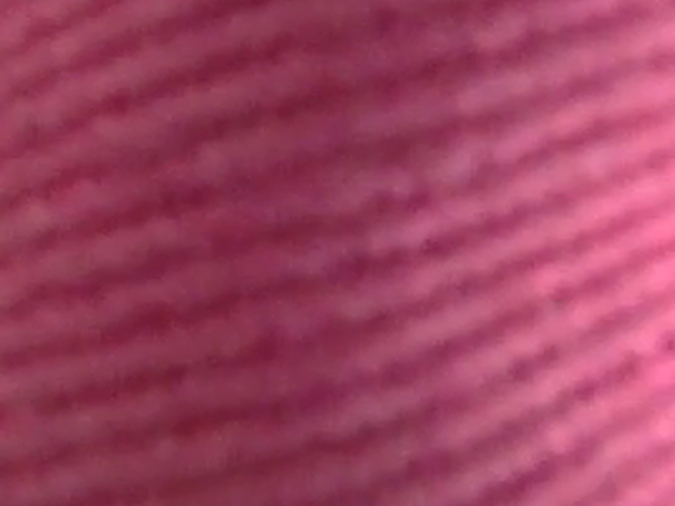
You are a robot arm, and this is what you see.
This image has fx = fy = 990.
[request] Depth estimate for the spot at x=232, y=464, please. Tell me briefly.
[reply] The depth of the spot at x=232, y=464 is 2.4in.
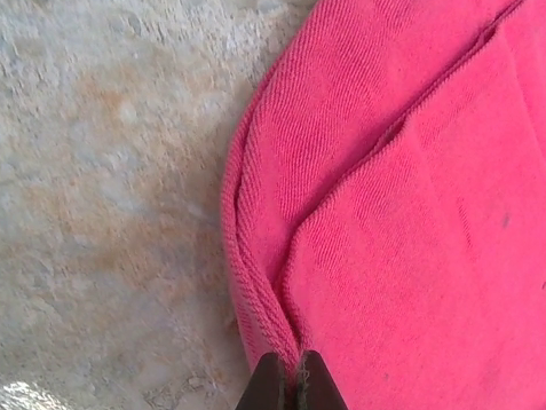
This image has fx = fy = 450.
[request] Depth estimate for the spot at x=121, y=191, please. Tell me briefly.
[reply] The depth of the spot at x=121, y=191 is 5.0in.
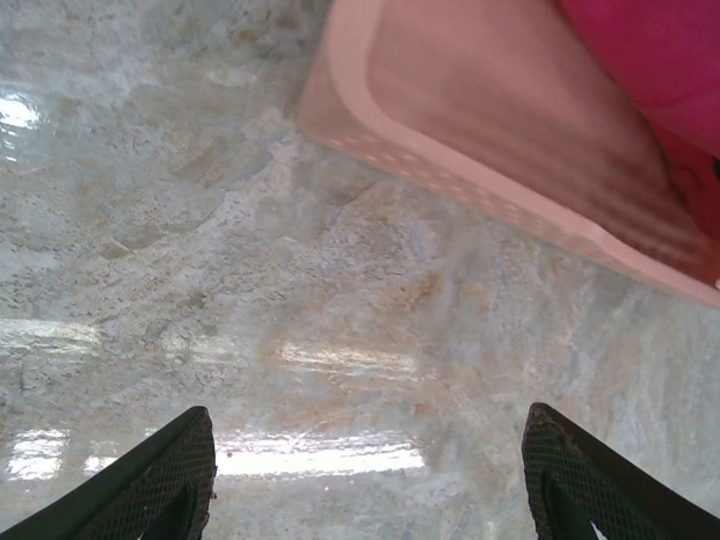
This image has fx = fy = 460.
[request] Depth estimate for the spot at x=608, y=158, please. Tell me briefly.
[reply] The depth of the spot at x=608, y=158 is 9.3in.
